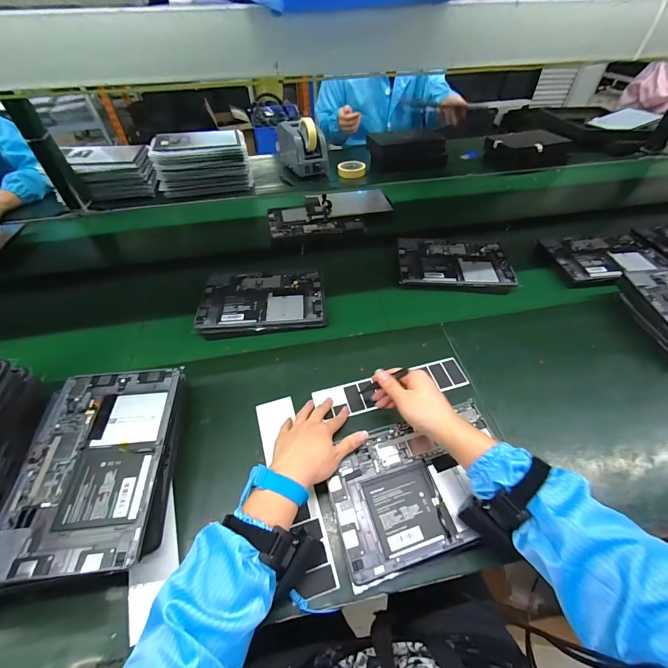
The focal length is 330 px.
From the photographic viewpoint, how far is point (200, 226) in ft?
3.775

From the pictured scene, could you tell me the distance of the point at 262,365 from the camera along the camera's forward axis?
601mm

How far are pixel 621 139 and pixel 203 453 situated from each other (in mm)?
1678

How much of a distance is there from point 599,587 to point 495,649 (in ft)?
0.820

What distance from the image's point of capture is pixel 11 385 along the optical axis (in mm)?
422

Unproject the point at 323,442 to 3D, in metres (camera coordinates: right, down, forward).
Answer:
(-0.015, 0.147, 0.443)

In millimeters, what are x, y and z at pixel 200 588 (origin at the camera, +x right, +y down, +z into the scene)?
(-129, 246, 317)

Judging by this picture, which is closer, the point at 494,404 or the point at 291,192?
the point at 494,404

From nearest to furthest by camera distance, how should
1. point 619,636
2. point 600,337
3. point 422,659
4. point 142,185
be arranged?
point 619,636 → point 422,659 → point 600,337 → point 142,185

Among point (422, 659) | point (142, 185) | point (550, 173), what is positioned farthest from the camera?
point (550, 173)

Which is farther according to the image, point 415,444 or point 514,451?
point 415,444

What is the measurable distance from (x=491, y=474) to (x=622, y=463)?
0.947 feet

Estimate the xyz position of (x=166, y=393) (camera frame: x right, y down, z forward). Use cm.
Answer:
(-25.0, 8.8, 48.8)

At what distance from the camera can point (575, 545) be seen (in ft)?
0.990

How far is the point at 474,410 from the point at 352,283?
423 mm

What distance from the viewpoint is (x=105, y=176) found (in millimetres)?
970

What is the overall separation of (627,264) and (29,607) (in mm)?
1207

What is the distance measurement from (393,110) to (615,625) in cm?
153.0

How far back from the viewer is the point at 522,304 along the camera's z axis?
0.693 m

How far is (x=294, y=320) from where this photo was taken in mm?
651

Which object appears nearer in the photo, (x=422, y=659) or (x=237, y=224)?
(x=422, y=659)

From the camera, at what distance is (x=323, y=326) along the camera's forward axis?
65.0cm

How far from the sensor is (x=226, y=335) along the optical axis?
0.628 metres
